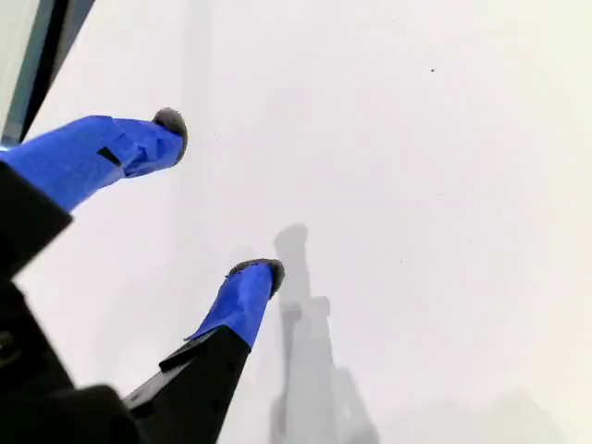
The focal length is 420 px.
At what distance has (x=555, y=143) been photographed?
4.74 inches
